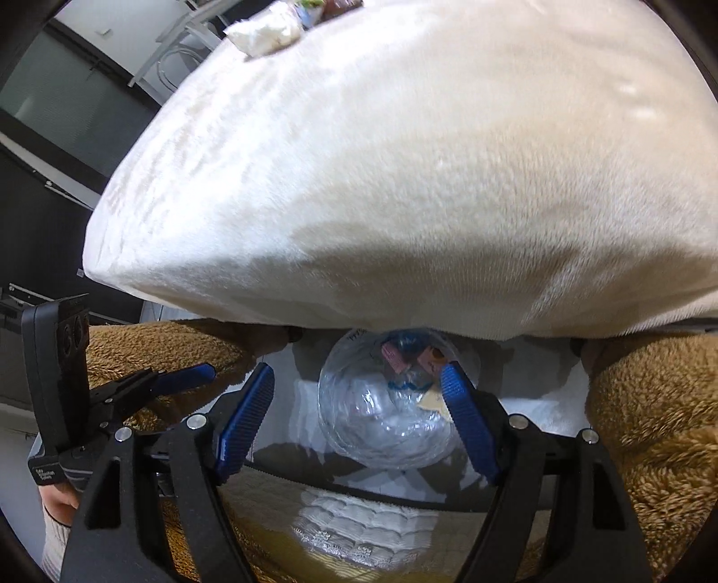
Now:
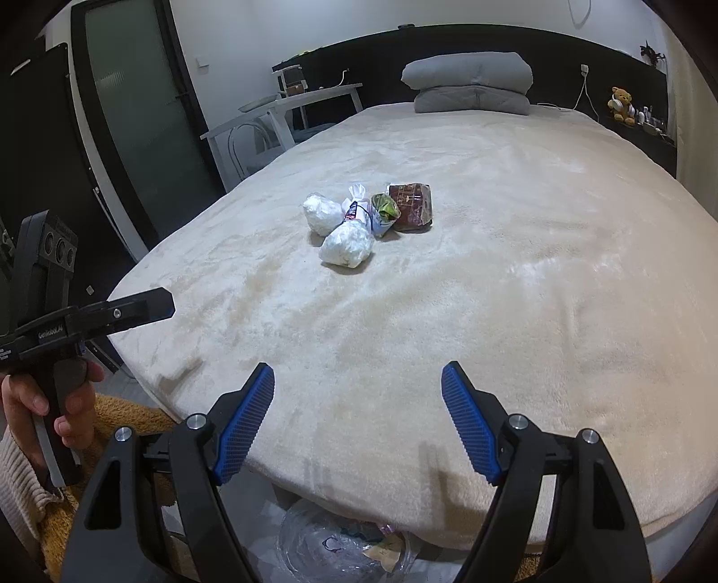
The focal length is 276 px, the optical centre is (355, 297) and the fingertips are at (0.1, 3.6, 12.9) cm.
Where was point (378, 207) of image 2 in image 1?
[301, 4]
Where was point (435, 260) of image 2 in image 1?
[373, 18]
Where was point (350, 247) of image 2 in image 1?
[276, 26]
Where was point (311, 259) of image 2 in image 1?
[246, 66]
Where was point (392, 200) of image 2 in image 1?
out of view
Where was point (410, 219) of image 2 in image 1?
[338, 5]
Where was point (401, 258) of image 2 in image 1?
[334, 26]
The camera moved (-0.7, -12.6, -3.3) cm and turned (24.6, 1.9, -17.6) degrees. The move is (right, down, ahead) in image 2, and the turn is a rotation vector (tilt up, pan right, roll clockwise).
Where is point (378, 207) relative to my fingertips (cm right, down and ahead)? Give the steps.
In image 1: (301, 4)
Lens distortion: too large to triangulate
Depth ~ 32.4 cm
Right of the camera ~ 2.9 cm
Down from the camera ~ -11.1 cm
From the fingertips = (right, down, depth) - fingertips = (2.9, -11.1, 32.4) - (0.1, 3.6, 12.9) = (2.8, -14.7, 19.5) cm
Would closing now pinch that exact spot? no
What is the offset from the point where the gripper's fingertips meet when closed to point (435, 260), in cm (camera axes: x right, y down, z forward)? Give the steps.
In image 1: (373, 18)
Lens distortion: too large to triangulate
Depth ~ 26.8 cm
Right of the camera ~ 8.0 cm
Down from the camera ~ -3.7 cm
From the fingertips = (right, down, depth) - fingertips = (8.0, -3.7, 26.8) - (0.1, 3.6, 12.9) = (7.9, -7.3, 13.9) cm
Would closing now pinch that exact spot? no
